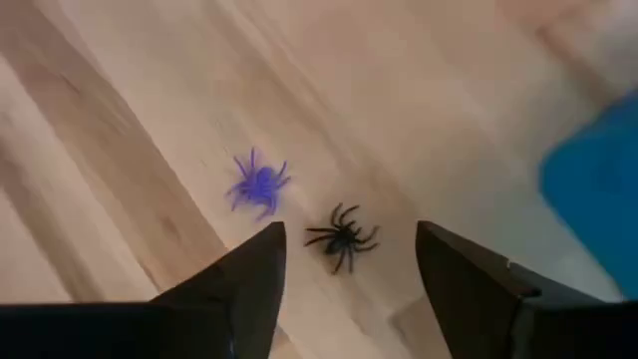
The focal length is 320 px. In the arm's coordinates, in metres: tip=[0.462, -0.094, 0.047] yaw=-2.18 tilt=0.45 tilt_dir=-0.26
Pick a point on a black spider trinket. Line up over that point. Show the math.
Black spider trinket: at (342, 237)
Going straight down, the gripper lands at: (363, 224)
Gap right in the picture: about -0.010 m
Gap up in the picture: about -0.006 m
Picture right, in the arm's axes = (cos(yaw), sin(yaw)) = (cos(-2.18), sin(-2.18)) = (-0.572, -0.820)
Picture up, in the arm's axes = (-sin(yaw), cos(yaw)) = (0.820, -0.572)
Move = gap right * picture right + gap up * picture up = -0.010 * (-0.572, -0.820) + (-0.006) * (0.820, -0.572) = (0.001, 0.012) m
Target = tip + move = (0.462, -0.094) + (0.001, 0.012) = (0.463, -0.082) m
Length of the move = sqrt(0.001^2 + 0.012^2) = 0.012 m
Lined up to begin with (within 0.02 m)? 0.012 < 0.02, so yes
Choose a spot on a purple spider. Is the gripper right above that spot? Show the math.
Purple spider: at (258, 184)
Going straight down, the gripper lands at: (363, 224)
Gap right in the picture: about -0.051 m
Gap up in the picture: about 0.018 m
Picture right, in the arm's axes = (cos(yaw), sin(yaw)) = (cos(-2.18), sin(-2.18)) = (-0.572, -0.820)
Picture up, in the arm's axes = (-sin(yaw), cos(yaw)) = (0.820, -0.572)
Move = gap right * picture right + gap up * picture up = -0.051 * (-0.572, -0.820) + 0.018 * (0.820, -0.572) = (0.044, 0.032) m
Target = tip + move = (0.462, -0.094) + (0.044, 0.032) = (0.506, -0.062) m
Length of the move = sqrt(0.044^2 + 0.032^2) = 0.054 m
Lined up (within 0.02 m)? 0.054 >= 0.02, so no
